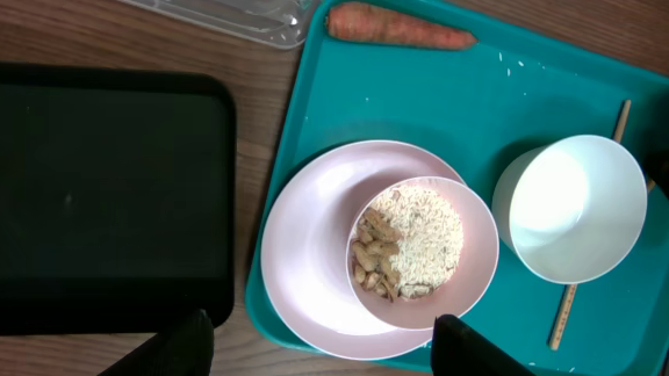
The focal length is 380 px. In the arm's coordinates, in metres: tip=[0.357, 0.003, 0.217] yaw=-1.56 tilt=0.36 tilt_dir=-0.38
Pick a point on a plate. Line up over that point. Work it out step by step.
Plate: pixel (335, 185)
Going straight down, the gripper lands at: (286, 207)
Error right in the picture ≈ 0.039 m
Error up in the picture ≈ 0.016 m
Picture right, in the arm's axes = (cos(yaw), sin(yaw)) = (cos(-1.56), sin(-1.56)) = (0.011, -1.000)
Picture up, in the arm's axes = (-sin(yaw), cos(yaw)) = (1.000, 0.011)
Move = error right × picture right + error up × picture up = 0.039 × (0.011, -1.000) + 0.016 × (1.000, 0.011) = (0.016, -0.039) m
Target = tip + move = (0.357, 0.003) + (0.016, -0.039) = (0.373, -0.036) m
Distance to move = √(0.016² + (-0.039)²) = 0.042 m
Lined up already (within 0.02 m)? 0.042 ≥ 0.02, so no
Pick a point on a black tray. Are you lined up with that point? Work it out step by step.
Black tray: pixel (94, 149)
Going straight down, the gripper lands at: (286, 207)
Error right in the picture ≈ -0.146 m
Error up in the picture ≈ 0.044 m
Picture right, in the arm's axes = (cos(yaw), sin(yaw)) = (cos(-1.56), sin(-1.56)) = (0.011, -1.000)
Picture up, in the arm's axes = (-sin(yaw), cos(yaw)) = (1.000, 0.011)
Move = error right × picture right + error up × picture up = -0.146 × (0.011, -1.000) + 0.044 × (1.000, 0.011) = (0.042, 0.146) m
Target = tip + move = (0.357, 0.003) + (0.042, 0.146) = (0.399, 0.149) m
Distance to move = √(0.042² + 0.146²) = 0.152 m
Lined up (within 0.02 m)? 0.152 ≥ 0.02, so no
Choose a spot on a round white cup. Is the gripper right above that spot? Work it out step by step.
Round white cup: pixel (569, 205)
Going straight down, the gripper lands at: (286, 207)
Error right in the picture ≈ 0.256 m
Error up in the picture ≈ -0.005 m
Picture right, in the arm's axes = (cos(yaw), sin(yaw)) = (cos(-1.56), sin(-1.56)) = (0.011, -1.000)
Picture up, in the arm's axes = (-sin(yaw), cos(yaw)) = (1.000, 0.011)
Move = error right × picture right + error up × picture up = 0.256 × (0.011, -1.000) + (-0.005) × (1.000, 0.011) = (-0.002, -0.256) m
Target = tip + move = (0.357, 0.003) + (-0.002, -0.256) = (0.355, -0.253) m
Distance to move = √((-0.002)² + (-0.256)²) = 0.256 m
Lined up (within 0.02 m)? 0.256 ≥ 0.02, so no
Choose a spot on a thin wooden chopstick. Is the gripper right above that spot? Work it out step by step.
Thin wooden chopstick: pixel (561, 320)
Going straight down, the gripper lands at: (286, 207)
Error right in the picture ≈ 0.263 m
Error up in the picture ≈ -0.117 m
Picture right, in the arm's axes = (cos(yaw), sin(yaw)) = (cos(-1.56), sin(-1.56)) = (0.011, -1.000)
Picture up, in the arm's axes = (-sin(yaw), cos(yaw)) = (1.000, 0.011)
Move = error right × picture right + error up × picture up = 0.263 × (0.011, -1.000) + (-0.117) × (1.000, 0.011) = (-0.114, -0.264) m
Target = tip + move = (0.357, 0.003) + (-0.114, -0.264) = (0.243, -0.261) m
Distance to move = √((-0.114)² + (-0.264)²) = 0.288 m
Lined up (within 0.02 m)? 0.288 ≥ 0.02, so no
